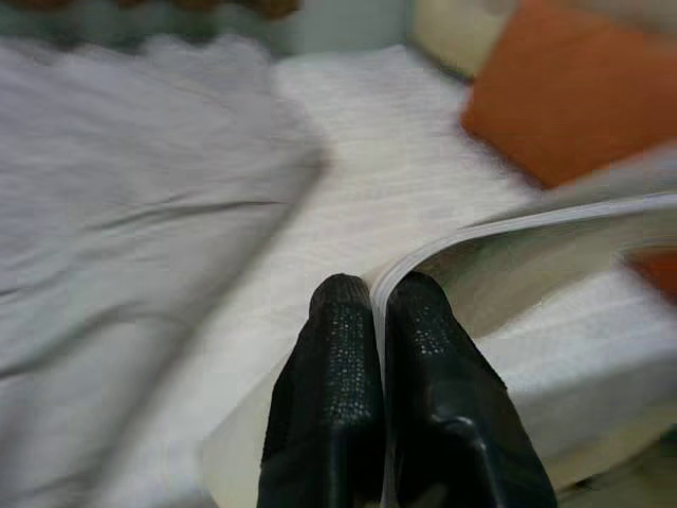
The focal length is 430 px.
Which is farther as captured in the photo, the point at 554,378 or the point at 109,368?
the point at 554,378

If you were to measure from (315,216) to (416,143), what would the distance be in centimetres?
28.9

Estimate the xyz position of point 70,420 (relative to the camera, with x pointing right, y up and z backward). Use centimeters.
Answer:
(-19.1, -11.7, -30.0)

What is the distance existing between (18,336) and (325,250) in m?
0.30

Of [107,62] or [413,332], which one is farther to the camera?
[107,62]

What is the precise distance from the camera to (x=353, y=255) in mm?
510

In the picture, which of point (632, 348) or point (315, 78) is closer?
point (632, 348)

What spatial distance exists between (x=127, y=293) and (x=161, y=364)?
0.231 feet

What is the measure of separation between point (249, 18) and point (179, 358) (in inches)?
33.73

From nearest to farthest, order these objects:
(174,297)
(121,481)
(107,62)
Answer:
(121,481), (174,297), (107,62)

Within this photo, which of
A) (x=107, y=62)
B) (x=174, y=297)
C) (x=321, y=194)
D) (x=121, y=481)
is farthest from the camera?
(x=107, y=62)

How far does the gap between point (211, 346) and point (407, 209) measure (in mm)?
321

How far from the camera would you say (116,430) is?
313mm

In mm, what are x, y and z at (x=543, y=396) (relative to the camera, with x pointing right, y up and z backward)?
(202, -142, -428)

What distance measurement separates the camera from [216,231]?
45.1cm

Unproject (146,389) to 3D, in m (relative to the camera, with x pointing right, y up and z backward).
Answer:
(-0.153, -0.106, -0.335)

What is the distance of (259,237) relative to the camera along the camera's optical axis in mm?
483

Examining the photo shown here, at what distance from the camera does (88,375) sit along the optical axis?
32.1 cm

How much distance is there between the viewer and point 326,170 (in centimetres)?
64.9

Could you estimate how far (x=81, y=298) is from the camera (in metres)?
0.37

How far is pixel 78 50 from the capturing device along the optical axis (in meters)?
0.85

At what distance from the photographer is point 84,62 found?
32.44 inches

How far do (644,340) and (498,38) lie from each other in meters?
0.55
